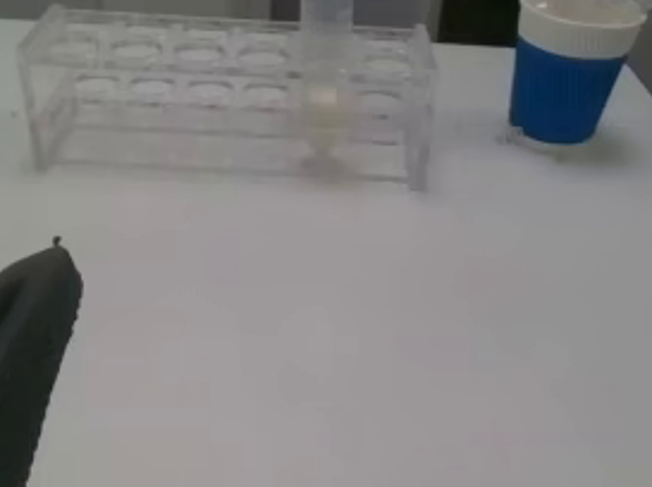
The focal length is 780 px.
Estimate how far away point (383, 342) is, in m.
0.368
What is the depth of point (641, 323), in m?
0.388
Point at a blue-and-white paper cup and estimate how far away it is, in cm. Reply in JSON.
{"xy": [579, 22], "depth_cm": 46.0}
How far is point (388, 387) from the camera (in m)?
0.346
